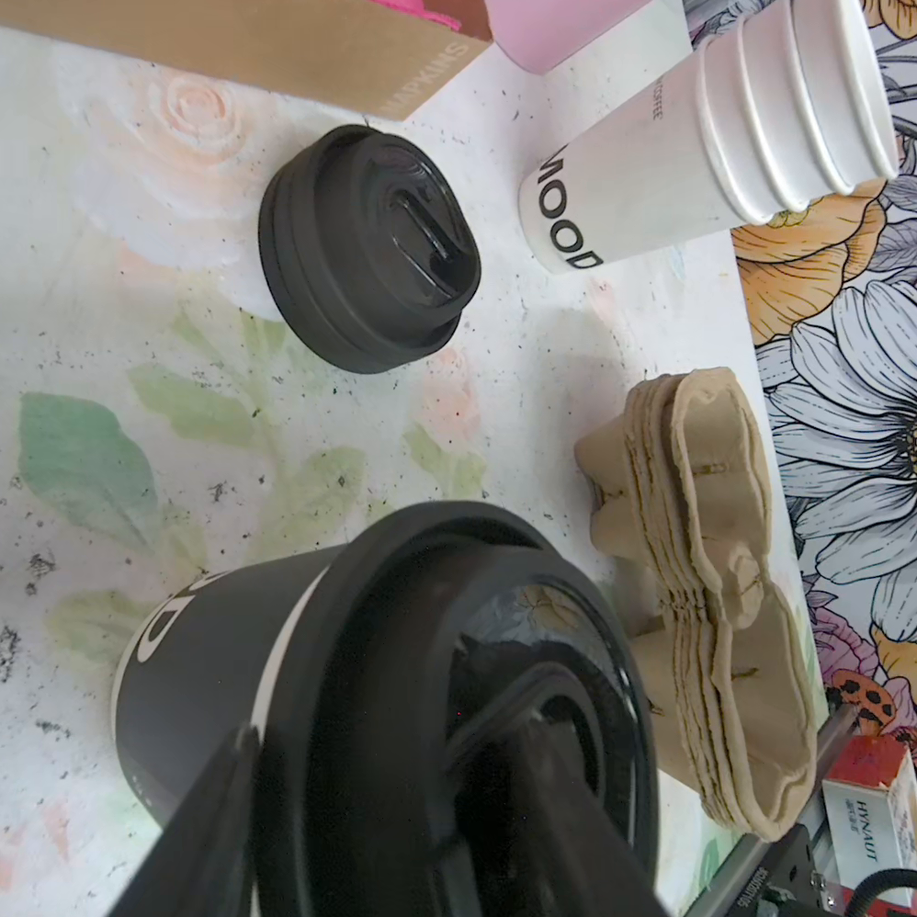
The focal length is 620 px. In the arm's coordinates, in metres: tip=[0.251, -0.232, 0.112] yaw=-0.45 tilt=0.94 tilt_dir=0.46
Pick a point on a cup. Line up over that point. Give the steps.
Cup: pixel (762, 127)
Going straight down, the gripper lands at: (391, 764)
Gap right in the picture ~ 0.202 m
Gap up in the picture ~ 0.196 m
Picture right, in the arm's axes = (cos(yaw), sin(yaw)) = (cos(-0.45), sin(-0.45)) = (0.900, -0.435)
Picture up, in the arm's axes = (-sin(yaw), cos(yaw)) = (0.435, 0.900)
Move = gap right * picture right + gap up * picture up = 0.202 * (0.900, -0.435) + 0.196 * (0.435, 0.900) = (0.267, 0.089) m
New position = tip + move = (0.251, -0.232) + (0.267, 0.089) = (0.518, -0.143) m
Length of the move = sqrt(0.267**2 + 0.089**2) = 0.281 m
Already lined up (within 0.02 m)? 0.281 >= 0.02, so no
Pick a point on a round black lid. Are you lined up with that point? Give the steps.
Round black lid: pixel (364, 234)
Going straight down, the gripper lands at: (391, 764)
Gap right in the picture ~ 0.052 m (measured in the arm's xy plane; from this camera angle, the point appears left of the landing spot)
Gap up in the picture ~ 0.132 m
Picture right, in the arm's axes = (cos(yaw), sin(yaw)) = (cos(-0.45), sin(-0.45)) = (0.900, -0.435)
Picture up, in the arm's axes = (-sin(yaw), cos(yaw)) = (0.435, 0.900)
Move = gap right * picture right + gap up * picture up = 0.052 * (0.900, -0.435) + 0.132 * (0.435, 0.900) = (0.104, 0.096) m
New position = tip + move = (0.251, -0.232) + (0.104, 0.096) = (0.355, -0.136) m
Length of the move = sqrt(0.104**2 + 0.096**2) = 0.142 m
Lined up (within 0.02 m)? 0.142 >= 0.02, so no
